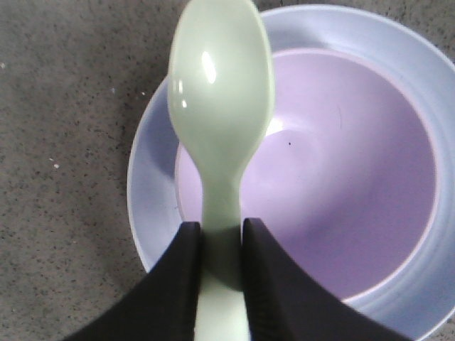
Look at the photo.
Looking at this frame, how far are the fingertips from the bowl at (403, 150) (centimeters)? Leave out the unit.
12.7
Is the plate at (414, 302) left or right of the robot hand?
right
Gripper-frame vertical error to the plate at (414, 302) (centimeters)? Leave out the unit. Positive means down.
+9.7
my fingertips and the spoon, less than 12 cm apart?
Yes
